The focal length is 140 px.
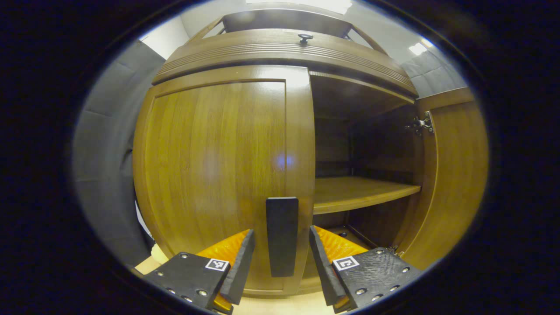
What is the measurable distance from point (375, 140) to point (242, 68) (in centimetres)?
44.2

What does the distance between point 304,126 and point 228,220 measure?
16.0cm

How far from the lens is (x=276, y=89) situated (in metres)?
0.15

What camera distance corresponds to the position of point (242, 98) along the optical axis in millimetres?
150

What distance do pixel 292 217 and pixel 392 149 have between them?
364 mm

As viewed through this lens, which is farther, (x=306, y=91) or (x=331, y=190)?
(x=331, y=190)

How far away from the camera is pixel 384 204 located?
1.062ft

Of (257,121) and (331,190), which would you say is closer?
(257,121)

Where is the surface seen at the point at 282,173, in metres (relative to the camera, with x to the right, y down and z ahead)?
(0.004, 0.018, 0.156)

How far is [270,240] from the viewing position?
127 millimetres

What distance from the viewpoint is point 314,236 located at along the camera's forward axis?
11.0 centimetres

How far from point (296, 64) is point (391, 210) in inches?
18.07

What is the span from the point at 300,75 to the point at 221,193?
0.20 m

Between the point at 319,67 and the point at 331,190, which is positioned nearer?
the point at 319,67

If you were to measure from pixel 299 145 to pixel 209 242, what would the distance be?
0.646 ft

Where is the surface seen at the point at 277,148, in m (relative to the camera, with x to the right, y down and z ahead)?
(-0.002, -0.014, 0.154)

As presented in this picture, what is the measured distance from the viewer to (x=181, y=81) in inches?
5.57

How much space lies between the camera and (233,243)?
0.329 feet

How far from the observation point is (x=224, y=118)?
0.15 meters

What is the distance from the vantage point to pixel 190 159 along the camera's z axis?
0.15 metres

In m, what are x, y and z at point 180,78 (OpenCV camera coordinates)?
(-0.155, -0.144, 0.141)
